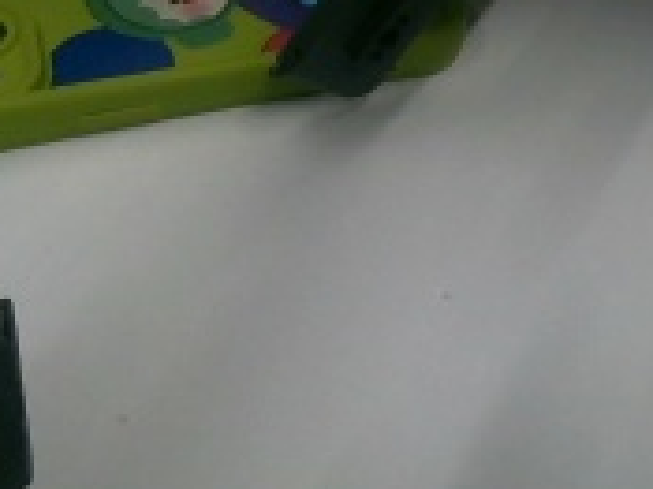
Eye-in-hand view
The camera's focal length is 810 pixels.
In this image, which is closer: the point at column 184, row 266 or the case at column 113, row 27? Looks like the point at column 184, row 266.
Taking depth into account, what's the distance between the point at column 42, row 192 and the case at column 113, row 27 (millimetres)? I get 48 mm.
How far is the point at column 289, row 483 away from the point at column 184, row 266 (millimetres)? My estimate is 54 mm.
